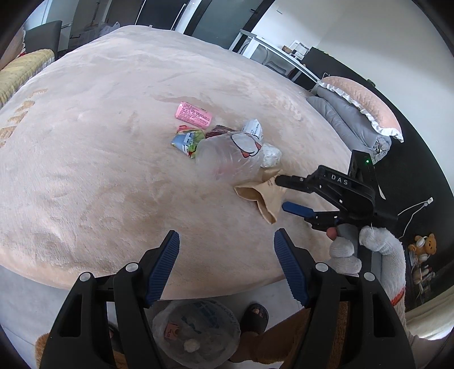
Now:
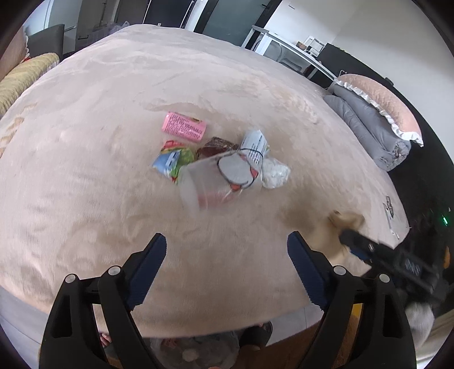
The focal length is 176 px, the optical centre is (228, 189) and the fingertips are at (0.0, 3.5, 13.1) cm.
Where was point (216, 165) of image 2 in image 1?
[230, 138]
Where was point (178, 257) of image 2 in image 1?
[197, 215]
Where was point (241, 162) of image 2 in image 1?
[248, 138]
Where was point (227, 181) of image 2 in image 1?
[239, 149]
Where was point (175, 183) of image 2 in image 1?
[192, 157]
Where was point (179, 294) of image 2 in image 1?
[200, 246]
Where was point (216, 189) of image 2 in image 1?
[231, 155]
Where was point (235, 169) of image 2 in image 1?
[244, 142]
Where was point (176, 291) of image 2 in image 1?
[197, 244]
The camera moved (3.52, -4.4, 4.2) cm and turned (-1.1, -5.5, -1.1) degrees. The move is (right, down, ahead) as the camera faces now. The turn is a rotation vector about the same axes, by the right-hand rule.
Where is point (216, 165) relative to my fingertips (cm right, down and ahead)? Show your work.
Same point in image 1: (230, 138)
Lens distortion: small
With the camera's turn undone = (230, 138) rotated by (1.1, 5.5, 1.1) degrees = (248, 134)
Shift in x = 248 - 216 = 32 px
Pixels from centre = 248 - 228 = 20 px
Depth = (focal length * move right - pixels from centre * move ahead) / shift = (176 * 3.52 - 20 * 4.2) / 32 = (619.52 - 84) / 32 = 535.52 / 32 = 16.7 cm
Right of the camera = (x - centre x) * depth / focal length = (216 - 228) * 16.7 / 176 = -1.1 cm
Down from the camera = (y - centre y) * depth / focal length = (165 - 189) * 16.7 / 176 = -2.3 cm
From the fingertips = (right, down, depth) - fingertips = (-1.1, -2.3, 16.7) - (0.0, 3.5, 13.1) = (-1.1, -5.8, 3.6) cm
Between the fingers? no
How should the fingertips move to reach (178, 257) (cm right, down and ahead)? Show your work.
Same point in image 1: (197, 215)
Lens distortion: too large to triangulate
Depth by eye: about 16.7 cm
Right of the camera: about -5.1 cm
Down from the camera: about 7.0 cm
From the fingertips = (right, down, depth) - fingertips = (-5.1, 7.0, 16.7) - (0.0, 3.5, 13.1) = (-5.1, 3.5, 3.6) cm
Between the fingers? no
